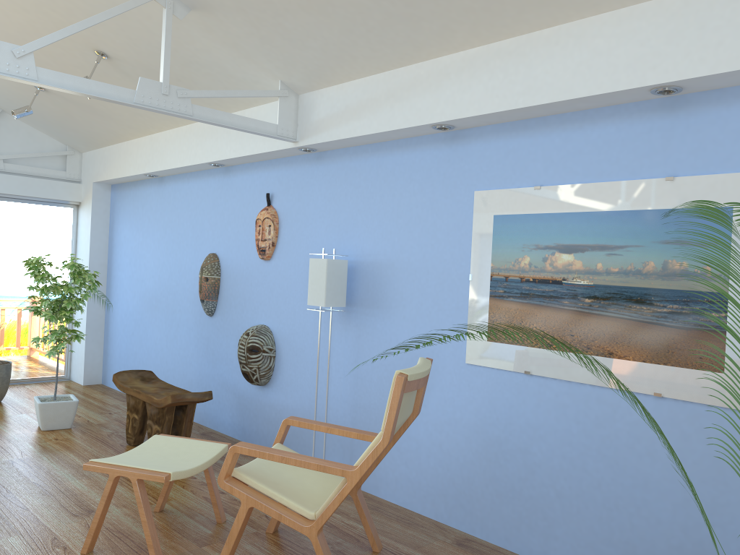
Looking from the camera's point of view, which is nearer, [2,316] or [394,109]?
[394,109]

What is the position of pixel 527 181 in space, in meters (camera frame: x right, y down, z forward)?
(0.80, -0.49, 3.26)

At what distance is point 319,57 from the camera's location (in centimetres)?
381

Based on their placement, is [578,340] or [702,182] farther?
[578,340]

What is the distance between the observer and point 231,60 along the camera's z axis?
4172mm

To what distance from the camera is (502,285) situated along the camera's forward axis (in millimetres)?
3331

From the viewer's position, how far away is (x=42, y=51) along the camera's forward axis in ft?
16.3

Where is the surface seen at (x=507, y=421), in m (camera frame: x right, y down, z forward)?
(0.71, 0.74, 3.29)

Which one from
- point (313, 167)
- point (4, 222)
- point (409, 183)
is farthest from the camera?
point (4, 222)

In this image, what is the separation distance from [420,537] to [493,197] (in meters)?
1.83

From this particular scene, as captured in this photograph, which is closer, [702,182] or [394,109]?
[702,182]

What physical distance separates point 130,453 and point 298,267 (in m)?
1.79

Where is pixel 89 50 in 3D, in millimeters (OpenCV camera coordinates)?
(-2047, -1661, 4684)

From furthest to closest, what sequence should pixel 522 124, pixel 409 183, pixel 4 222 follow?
1. pixel 4 222
2. pixel 409 183
3. pixel 522 124

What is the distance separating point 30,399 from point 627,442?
549 cm

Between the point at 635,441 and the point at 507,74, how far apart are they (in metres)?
1.81

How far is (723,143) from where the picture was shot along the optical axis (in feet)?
8.53

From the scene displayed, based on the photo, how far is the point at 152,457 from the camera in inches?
127

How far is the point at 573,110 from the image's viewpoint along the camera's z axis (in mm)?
3057

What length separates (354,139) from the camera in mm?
3977

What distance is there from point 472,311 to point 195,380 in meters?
3.06

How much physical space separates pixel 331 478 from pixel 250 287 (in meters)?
2.21

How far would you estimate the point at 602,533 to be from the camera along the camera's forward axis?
115 inches
